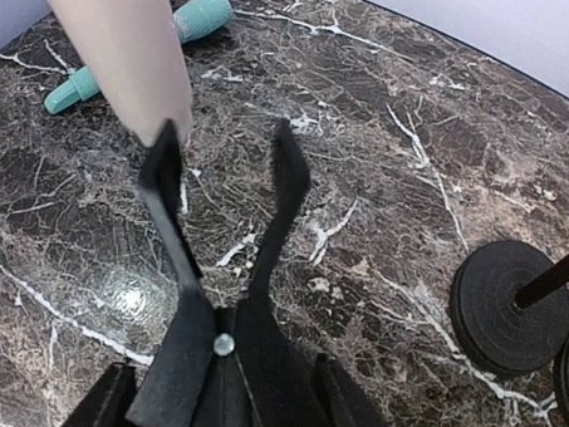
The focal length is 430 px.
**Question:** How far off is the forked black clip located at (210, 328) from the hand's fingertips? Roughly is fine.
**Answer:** It's 2 centimetres.

